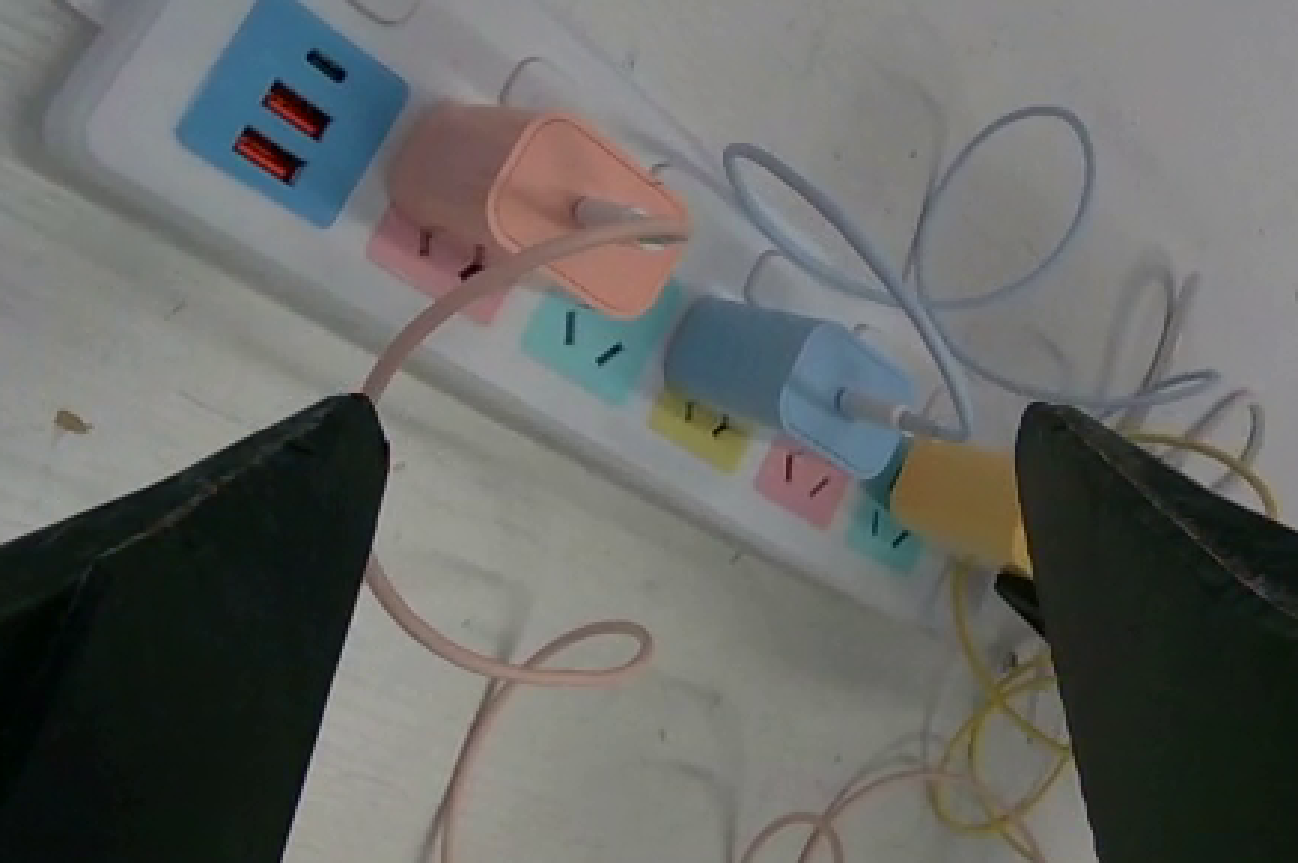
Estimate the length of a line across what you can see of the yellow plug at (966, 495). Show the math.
Physical span ≈ 3.1 cm
Edge pixels: (956, 555), (975, 446)
Span in the image = √((975 − 956)² + (555 − 446)²) = 111 px
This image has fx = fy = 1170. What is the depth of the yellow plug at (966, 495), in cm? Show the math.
Distance from the camera = focal length × physical span / span in the image = 1170 × 3.1 / 111 = 32.7 cm
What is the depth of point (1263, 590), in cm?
8.5
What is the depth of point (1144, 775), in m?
0.104
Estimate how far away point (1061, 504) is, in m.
0.131
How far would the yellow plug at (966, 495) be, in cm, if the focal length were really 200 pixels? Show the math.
Distance from the camera = focal length × physical span / span in the image = 200 × 3.1 / 111 = 5.6 cm
